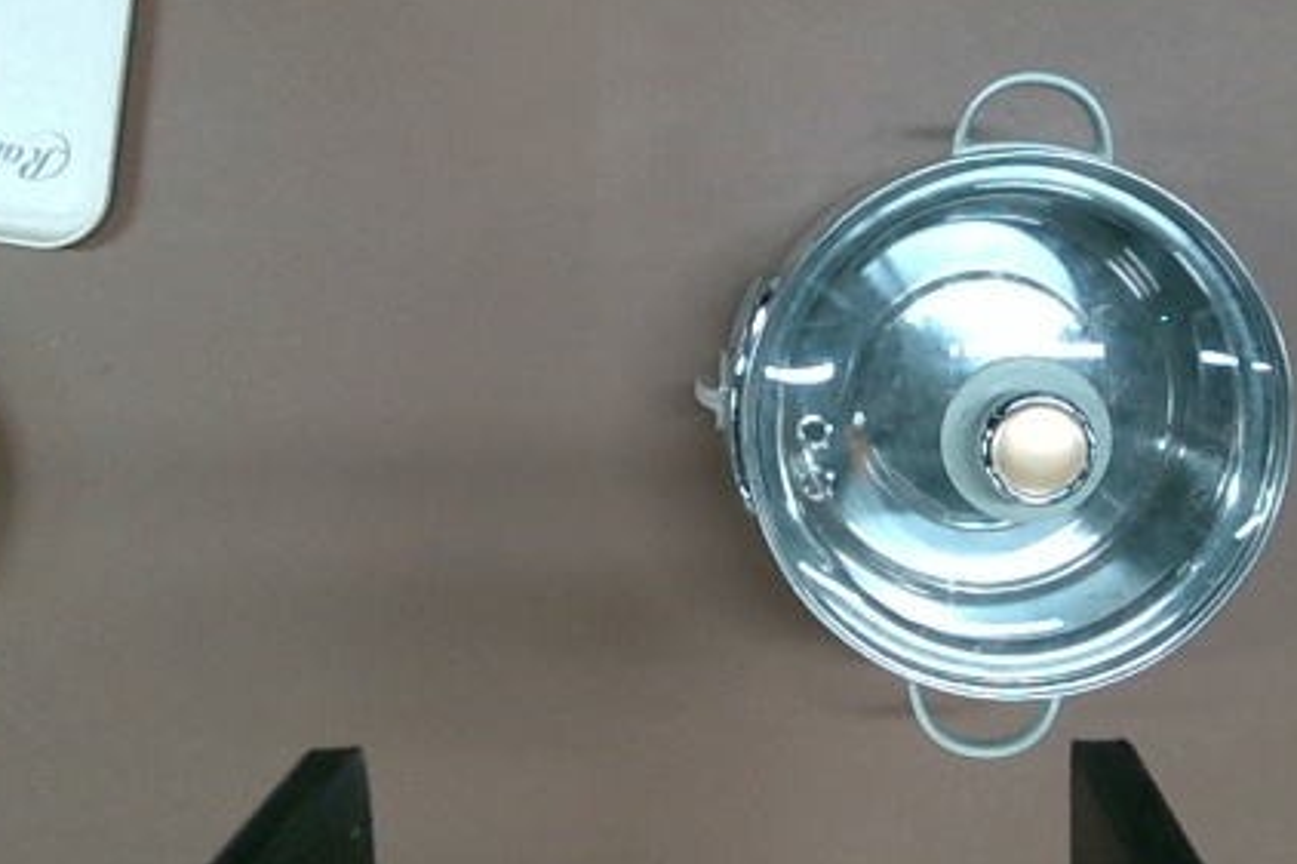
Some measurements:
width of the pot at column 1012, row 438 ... 24.8 cm
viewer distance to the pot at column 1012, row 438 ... 47.2 cm
